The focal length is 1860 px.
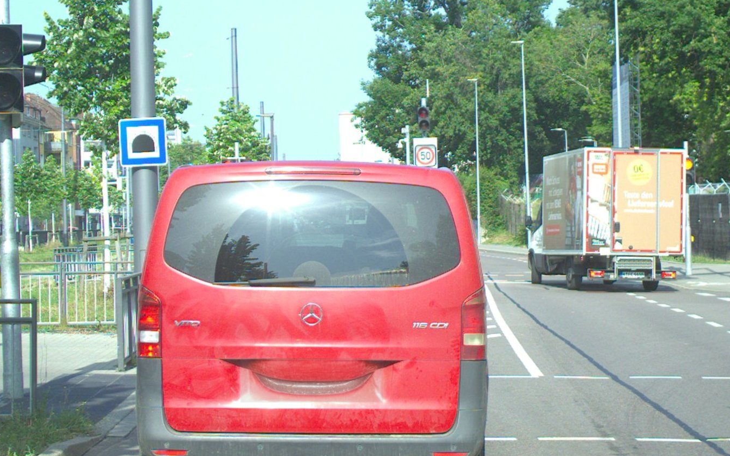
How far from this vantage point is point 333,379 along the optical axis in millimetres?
9155

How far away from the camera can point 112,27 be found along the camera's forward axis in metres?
33.4

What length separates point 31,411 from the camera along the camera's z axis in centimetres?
1472

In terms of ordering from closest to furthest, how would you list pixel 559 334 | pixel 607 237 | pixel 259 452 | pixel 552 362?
pixel 259 452
pixel 552 362
pixel 559 334
pixel 607 237

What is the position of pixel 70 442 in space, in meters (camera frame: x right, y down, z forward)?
(-1.94, 1.40, 12.19)

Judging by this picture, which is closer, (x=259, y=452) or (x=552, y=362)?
(x=259, y=452)

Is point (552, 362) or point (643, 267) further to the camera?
point (643, 267)

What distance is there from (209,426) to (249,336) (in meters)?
0.49

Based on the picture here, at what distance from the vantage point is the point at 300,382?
9.07m

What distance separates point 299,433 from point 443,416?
71cm

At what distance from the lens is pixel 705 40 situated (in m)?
78.4

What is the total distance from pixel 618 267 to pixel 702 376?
23773mm

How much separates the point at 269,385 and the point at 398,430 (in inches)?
26.8

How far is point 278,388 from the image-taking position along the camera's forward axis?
928 centimetres

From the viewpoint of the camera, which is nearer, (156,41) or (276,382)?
(276,382)

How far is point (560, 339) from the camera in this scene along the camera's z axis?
23.1m

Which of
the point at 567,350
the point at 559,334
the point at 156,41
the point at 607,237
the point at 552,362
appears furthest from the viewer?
the point at 607,237

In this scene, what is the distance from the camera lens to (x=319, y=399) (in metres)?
9.37

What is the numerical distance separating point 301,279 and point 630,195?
30.3m

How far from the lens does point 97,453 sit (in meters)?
12.0

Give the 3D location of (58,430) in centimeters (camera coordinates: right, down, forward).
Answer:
(-201, 132, 1216)

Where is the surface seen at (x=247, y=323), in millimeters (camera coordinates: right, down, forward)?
(-571, 464, 9046)

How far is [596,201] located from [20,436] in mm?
27718
